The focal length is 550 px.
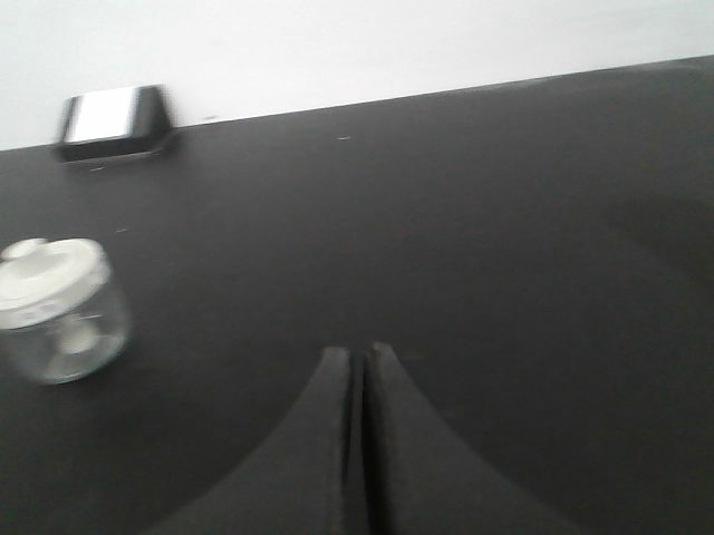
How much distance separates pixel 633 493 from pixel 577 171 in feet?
1.121

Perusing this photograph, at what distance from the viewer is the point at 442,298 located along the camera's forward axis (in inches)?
16.27

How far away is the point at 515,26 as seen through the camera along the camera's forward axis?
73.8cm

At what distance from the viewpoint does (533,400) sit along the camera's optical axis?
1.065ft

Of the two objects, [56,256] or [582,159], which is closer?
[56,256]

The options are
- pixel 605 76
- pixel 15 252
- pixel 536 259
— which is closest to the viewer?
pixel 15 252

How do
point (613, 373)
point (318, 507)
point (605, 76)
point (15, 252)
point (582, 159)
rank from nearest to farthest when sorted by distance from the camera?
point (318, 507) → point (613, 373) → point (15, 252) → point (582, 159) → point (605, 76)

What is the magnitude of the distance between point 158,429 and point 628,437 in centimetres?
27.7

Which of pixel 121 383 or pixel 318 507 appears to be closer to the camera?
pixel 318 507

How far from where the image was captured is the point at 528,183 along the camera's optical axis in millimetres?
536

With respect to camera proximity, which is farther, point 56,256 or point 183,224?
point 183,224

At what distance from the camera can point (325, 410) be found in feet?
0.291

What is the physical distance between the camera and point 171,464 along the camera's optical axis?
0.328 meters

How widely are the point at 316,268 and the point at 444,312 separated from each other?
4.99 inches

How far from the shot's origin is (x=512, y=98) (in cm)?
72.3

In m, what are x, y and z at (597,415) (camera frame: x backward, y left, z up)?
(-0.310, -0.133, -0.092)

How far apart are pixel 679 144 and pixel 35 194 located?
755mm

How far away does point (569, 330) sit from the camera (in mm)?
366

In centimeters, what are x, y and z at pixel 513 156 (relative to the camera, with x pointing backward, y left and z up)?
(-58.7, -16.4, 10.0)

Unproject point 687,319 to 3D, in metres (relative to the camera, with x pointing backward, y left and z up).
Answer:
(-0.358, -0.211, -0.044)

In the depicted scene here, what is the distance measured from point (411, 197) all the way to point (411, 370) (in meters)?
0.231

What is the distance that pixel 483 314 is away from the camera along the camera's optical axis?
1.283 feet

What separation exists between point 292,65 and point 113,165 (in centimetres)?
28.6
